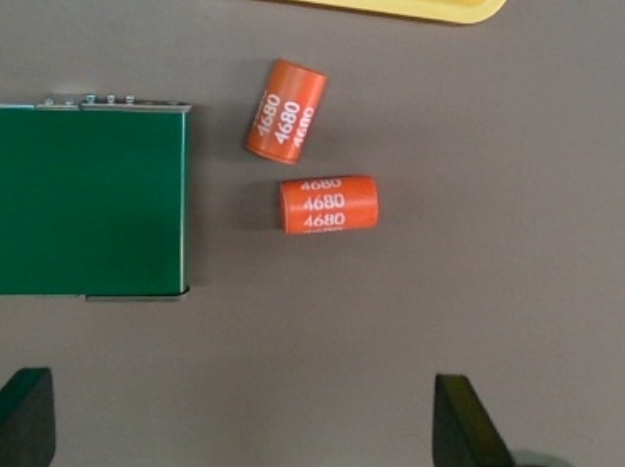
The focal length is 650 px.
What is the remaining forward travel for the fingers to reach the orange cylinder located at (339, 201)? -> The orange cylinder located at (339, 201): 39 cm.
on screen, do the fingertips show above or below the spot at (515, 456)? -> The fingertips appear above the spot at (515, 456) in the image.
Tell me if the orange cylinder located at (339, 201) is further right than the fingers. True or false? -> True.
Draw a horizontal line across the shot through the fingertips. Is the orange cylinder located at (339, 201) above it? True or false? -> True.
